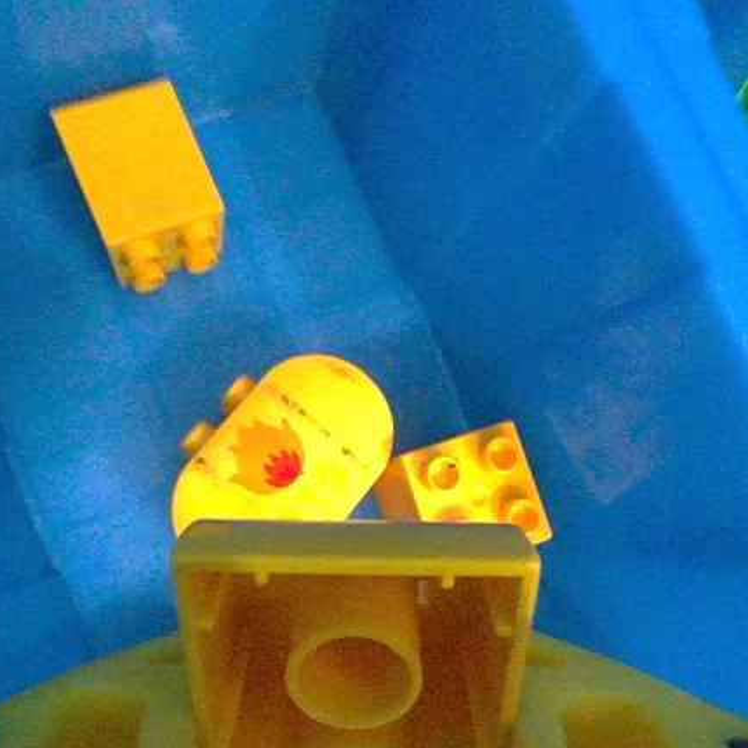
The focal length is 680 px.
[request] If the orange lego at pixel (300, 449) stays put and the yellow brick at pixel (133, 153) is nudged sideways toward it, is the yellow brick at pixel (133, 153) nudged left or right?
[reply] right
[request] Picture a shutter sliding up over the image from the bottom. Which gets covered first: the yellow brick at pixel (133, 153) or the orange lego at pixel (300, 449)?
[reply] the orange lego
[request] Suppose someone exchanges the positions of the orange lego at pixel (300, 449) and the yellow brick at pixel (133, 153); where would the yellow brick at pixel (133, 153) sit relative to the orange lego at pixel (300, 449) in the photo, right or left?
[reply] right
